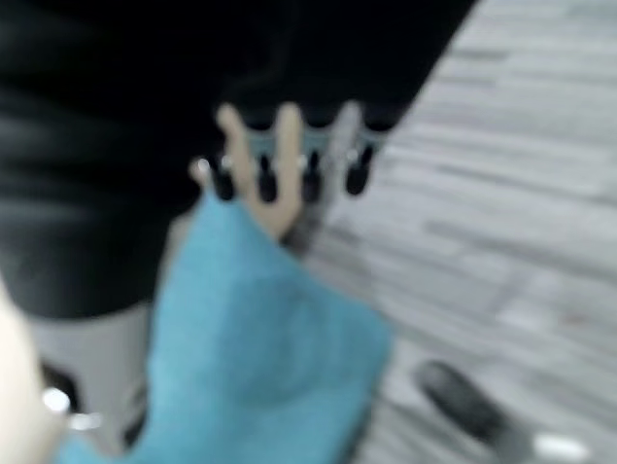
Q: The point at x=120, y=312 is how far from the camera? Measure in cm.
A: 8.7 cm, roughly.
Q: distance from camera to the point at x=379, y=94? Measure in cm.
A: It's 8.7 cm away.
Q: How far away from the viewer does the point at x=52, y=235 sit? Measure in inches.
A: Roughly 2.6 in.
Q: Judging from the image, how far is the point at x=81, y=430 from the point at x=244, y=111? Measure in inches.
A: About 5.6 in, straight-line.
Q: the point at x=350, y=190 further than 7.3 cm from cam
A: yes
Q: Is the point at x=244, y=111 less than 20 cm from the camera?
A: yes
